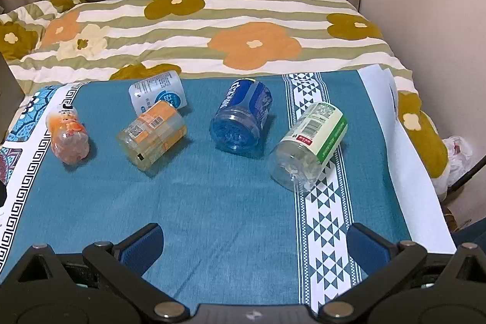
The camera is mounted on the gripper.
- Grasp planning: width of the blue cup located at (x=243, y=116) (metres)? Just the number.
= 0.067
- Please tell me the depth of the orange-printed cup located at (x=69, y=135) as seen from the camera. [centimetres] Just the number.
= 33.5
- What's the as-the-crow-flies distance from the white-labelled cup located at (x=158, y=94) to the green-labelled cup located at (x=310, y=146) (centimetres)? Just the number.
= 22.2
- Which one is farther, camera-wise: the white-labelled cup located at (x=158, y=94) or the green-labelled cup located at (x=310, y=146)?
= white-labelled cup
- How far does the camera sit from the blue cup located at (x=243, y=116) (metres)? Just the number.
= 0.344
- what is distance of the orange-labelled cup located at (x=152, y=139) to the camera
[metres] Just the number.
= 0.339
